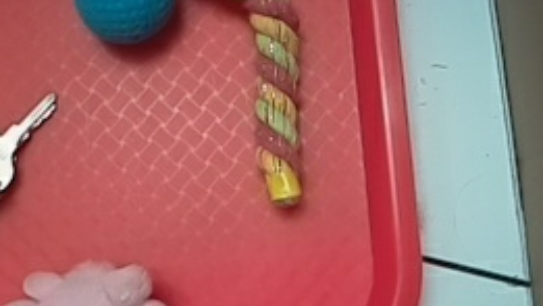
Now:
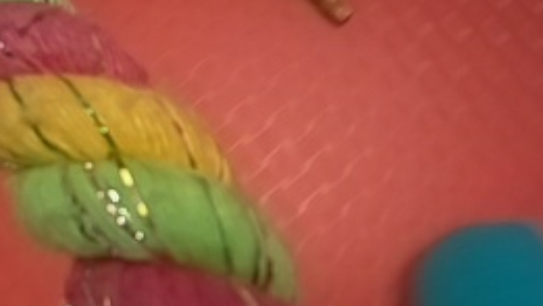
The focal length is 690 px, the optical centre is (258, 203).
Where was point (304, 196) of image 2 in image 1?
[39, 10]
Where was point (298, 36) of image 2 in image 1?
out of view
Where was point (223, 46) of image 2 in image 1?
out of view
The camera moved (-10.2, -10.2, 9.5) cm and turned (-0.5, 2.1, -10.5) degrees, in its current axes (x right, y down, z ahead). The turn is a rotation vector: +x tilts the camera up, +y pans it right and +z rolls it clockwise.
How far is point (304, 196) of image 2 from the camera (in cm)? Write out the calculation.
In image 1: (39, 10)
Lens distortion: small
Without the rotation = (39, 10) rotated by (0.5, -2.1, 10.5) degrees = (51, -38)
Shift in x = 51 - 304 = -253 px
Pixels from centre = 51 - 258 = -207 px
Depth = (focal length * move right - pixels from centre * move ahead) / shift = (690 * (-10.2) - (-207) * 9.5) / (-253) = (-7038 - (-1966.5)) / (-253) = -5071.5 / (-253) = 20.0 cm
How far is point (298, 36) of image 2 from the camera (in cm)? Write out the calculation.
In image 1: out of view, so can't triangulate
Estimated depth ~ 20.0 cm
